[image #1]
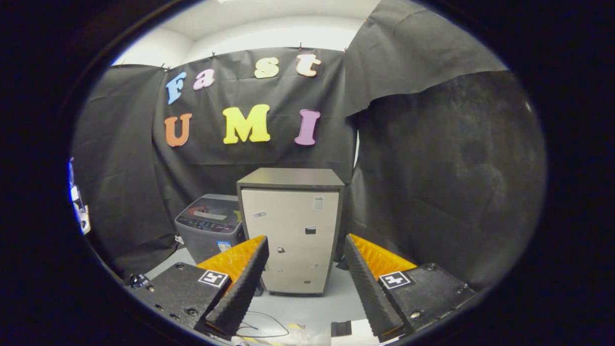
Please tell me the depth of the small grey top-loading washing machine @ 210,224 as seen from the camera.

The scene depth at the small grey top-loading washing machine @ 210,224 is 24 in.

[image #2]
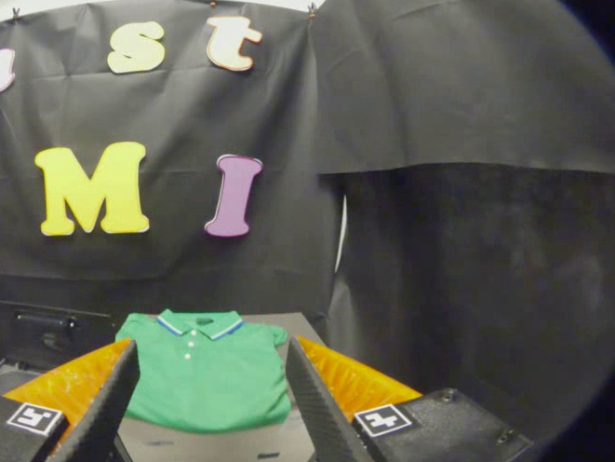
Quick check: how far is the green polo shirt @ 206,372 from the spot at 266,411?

The green polo shirt @ 206,372 and the spot at 266,411 sit about 4 in from each other.

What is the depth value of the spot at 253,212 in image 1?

The spot at 253,212 in image 1 has a depth from the camera of 22 in.

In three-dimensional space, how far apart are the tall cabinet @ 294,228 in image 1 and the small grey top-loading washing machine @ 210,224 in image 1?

Between the tall cabinet @ 294,228 in image 1 and the small grey top-loading washing machine @ 210,224 in image 1, the distance is 15 in.

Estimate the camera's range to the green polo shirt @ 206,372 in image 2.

The camera sees the green polo shirt @ 206,372 in image 2 at a depth of 14 in.

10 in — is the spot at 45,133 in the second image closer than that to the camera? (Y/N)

N.

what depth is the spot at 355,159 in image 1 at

The spot at 355,159 in image 1 is at a depth of 44 in.

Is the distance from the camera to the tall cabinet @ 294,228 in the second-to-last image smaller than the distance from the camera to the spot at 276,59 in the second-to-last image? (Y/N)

Y.

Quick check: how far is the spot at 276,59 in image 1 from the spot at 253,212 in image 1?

The Euclidean distance from the spot at 276,59 in image 1 to the spot at 253,212 in image 1 measures 50 in.

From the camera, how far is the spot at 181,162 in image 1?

The estimated depth of the spot at 181,162 in image 1 from the camera is 41 in.

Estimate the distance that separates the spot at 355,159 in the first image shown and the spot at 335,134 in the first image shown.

The spot at 355,159 in the first image shown and the spot at 335,134 in the first image shown are 10 in apart.

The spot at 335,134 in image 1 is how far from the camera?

The spot at 335,134 in image 1 sits 43 in from the camera.

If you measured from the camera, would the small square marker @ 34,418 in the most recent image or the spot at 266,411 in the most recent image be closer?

Looking at the small square marker @ 34,418 in the most recent image and the spot at 266,411 in the most recent image, the camera sits closer to the small square marker @ 34,418 in the most recent image.

